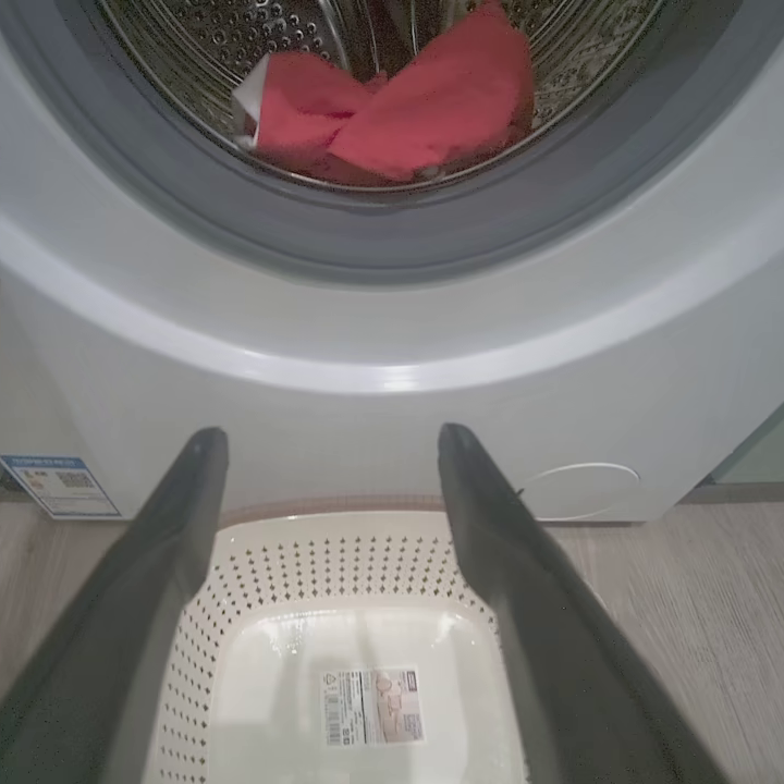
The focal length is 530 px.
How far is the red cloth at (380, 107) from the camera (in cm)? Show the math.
Physical size ≈ 16.8 cm
Edges: (257, 137), (530, 72)
Size in pixels = √((530 − 257)² + (137 − 72)²) = 281 px
Distance from the camera = focal length × physical size / size in pixels = 530 × 16.8 / 281 = 31.7 cm
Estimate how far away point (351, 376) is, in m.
0.380
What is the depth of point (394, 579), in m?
0.508
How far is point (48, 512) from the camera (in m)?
0.542
